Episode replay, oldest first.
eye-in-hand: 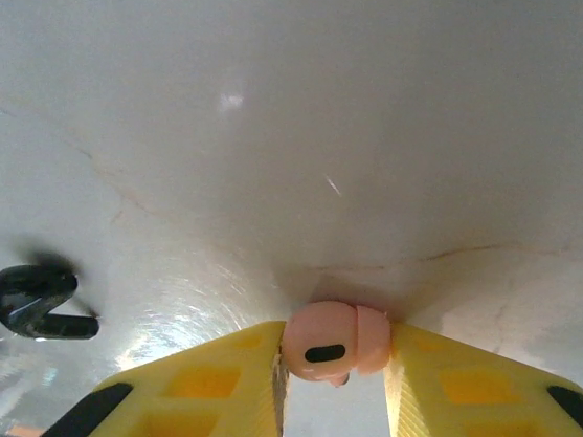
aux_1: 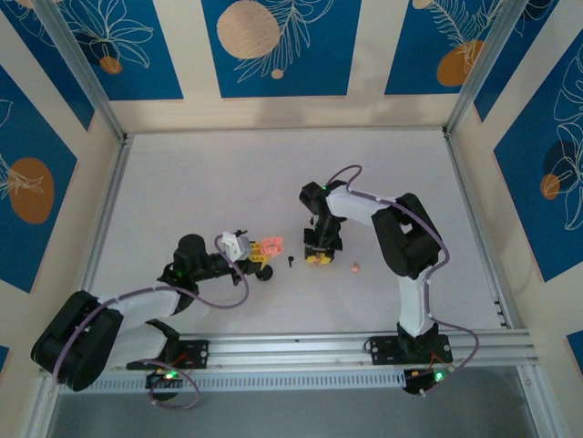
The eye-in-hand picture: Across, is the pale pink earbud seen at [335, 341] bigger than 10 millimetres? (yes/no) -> Yes.
